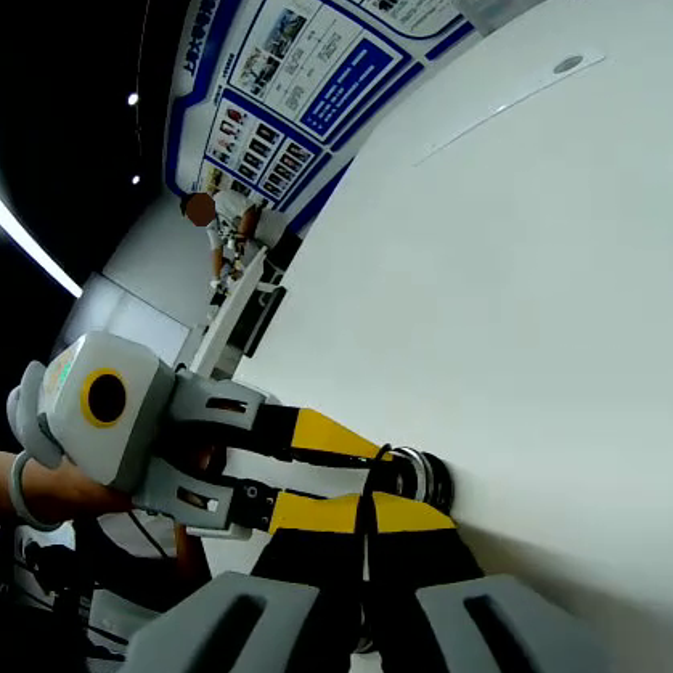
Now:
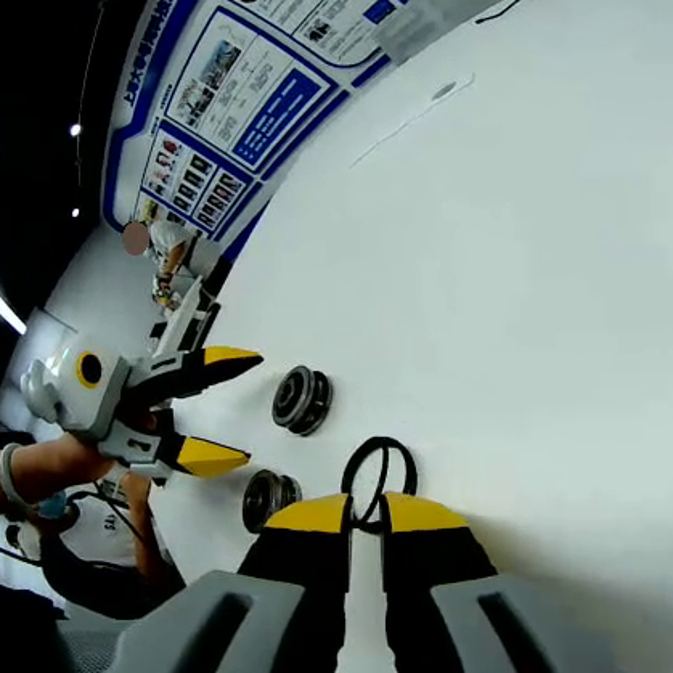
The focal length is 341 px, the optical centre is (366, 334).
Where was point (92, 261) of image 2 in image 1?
[154, 226]
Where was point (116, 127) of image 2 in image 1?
[176, 96]
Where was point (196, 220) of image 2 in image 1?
[262, 189]
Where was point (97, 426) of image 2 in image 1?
[118, 482]
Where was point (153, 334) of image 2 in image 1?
[213, 302]
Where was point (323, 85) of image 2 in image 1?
[396, 57]
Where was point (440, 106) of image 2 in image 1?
[563, 82]
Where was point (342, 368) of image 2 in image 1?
[469, 459]
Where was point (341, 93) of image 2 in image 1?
[414, 66]
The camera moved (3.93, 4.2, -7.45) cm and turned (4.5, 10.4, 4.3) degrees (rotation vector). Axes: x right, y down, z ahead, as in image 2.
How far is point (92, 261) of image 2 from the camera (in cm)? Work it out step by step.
Same point in image 1: (154, 226)
Lens distortion: too large to triangulate
Depth ≈ 333.8 cm
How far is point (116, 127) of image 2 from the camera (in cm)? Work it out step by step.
Same point in image 1: (176, 96)
Lens distortion: too large to triangulate
Depth ≈ 210.8 cm
